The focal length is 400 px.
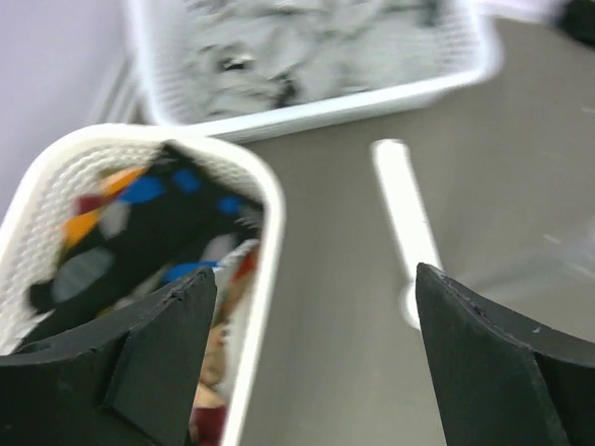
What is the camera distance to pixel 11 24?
1.278 ft

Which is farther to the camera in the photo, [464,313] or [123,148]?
[123,148]

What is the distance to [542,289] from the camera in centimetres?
42.1

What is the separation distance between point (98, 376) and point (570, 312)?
481mm

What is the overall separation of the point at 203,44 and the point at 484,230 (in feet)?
1.240

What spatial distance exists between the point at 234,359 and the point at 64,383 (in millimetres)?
355

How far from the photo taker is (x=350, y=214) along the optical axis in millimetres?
447

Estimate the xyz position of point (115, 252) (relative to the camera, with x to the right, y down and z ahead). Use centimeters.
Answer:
(-17.4, 2.9, 38.3)

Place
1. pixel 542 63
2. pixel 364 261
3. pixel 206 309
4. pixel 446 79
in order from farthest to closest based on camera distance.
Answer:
pixel 542 63
pixel 364 261
pixel 446 79
pixel 206 309

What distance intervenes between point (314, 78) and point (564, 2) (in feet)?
1.232

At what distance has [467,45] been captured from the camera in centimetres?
40.7

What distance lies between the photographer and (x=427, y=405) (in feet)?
1.279

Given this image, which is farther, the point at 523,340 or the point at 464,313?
the point at 464,313

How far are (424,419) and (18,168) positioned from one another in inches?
19.77

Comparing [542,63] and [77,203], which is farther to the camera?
[542,63]

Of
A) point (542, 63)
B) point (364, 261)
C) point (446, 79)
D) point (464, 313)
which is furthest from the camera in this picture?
point (542, 63)

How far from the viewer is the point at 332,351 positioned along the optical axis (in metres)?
0.406

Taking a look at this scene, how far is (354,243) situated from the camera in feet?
1.436

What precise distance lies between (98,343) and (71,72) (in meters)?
0.508

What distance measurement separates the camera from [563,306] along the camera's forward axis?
0.416m

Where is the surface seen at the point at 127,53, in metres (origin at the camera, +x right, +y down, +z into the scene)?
(-0.236, -0.235, 0.553)

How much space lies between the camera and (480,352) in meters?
0.087

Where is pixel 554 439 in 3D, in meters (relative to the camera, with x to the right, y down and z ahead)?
(0.042, 0.035, 0.063)
